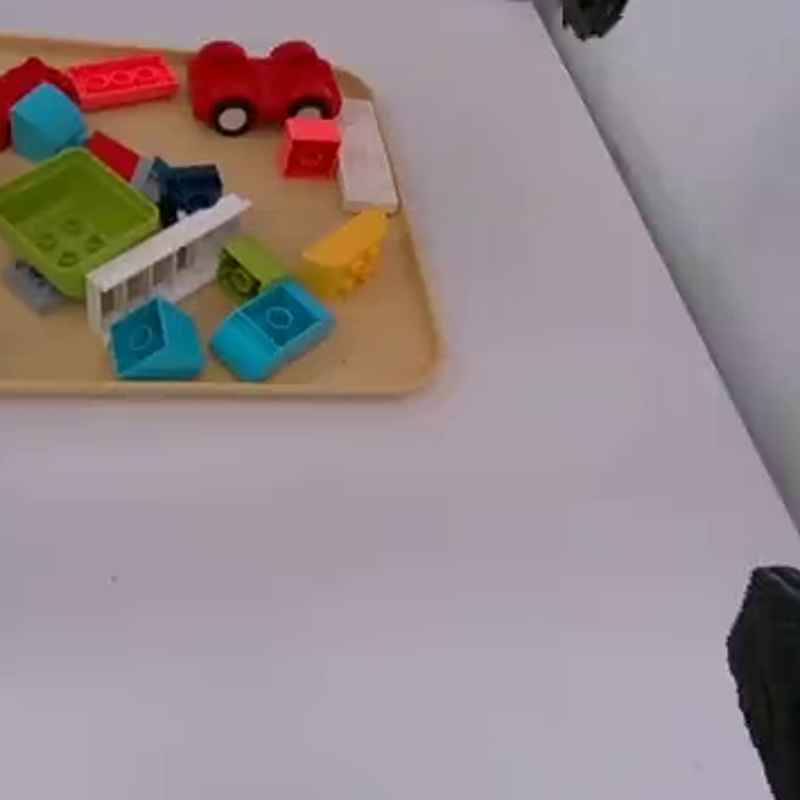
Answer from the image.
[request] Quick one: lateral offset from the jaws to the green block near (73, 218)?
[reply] 125 mm to the left.
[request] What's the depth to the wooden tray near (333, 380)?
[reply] 455 mm.
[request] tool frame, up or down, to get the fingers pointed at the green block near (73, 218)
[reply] Down.
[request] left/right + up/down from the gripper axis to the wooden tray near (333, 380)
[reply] 8 mm to the right; 164 mm down.
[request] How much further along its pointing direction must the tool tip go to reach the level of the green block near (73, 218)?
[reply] 355 mm.
